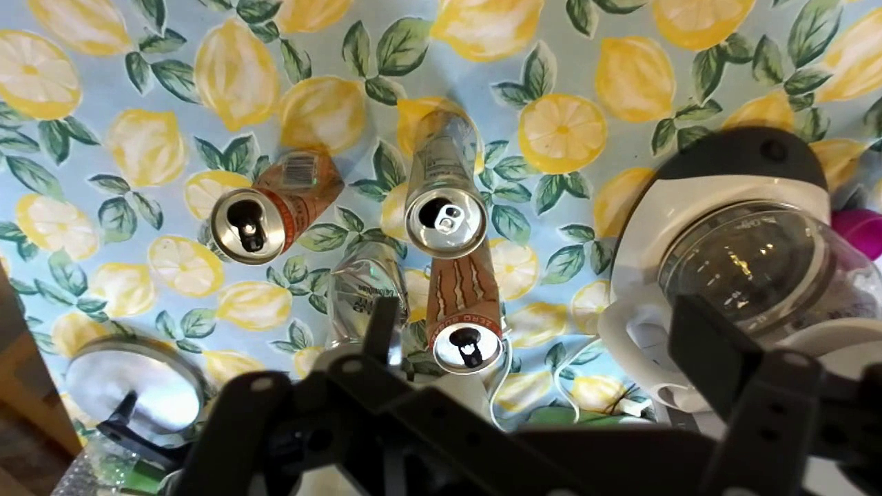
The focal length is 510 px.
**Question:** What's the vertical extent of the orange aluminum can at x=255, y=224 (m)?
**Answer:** It's 0.148 meters tall.

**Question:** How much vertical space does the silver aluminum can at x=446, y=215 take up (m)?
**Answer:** I'd say 0.154 meters.

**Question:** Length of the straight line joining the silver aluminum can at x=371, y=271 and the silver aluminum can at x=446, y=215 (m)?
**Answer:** Close to 0.173 meters.

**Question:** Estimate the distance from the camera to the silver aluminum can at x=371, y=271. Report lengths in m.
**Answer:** Roughly 0.475 meters.

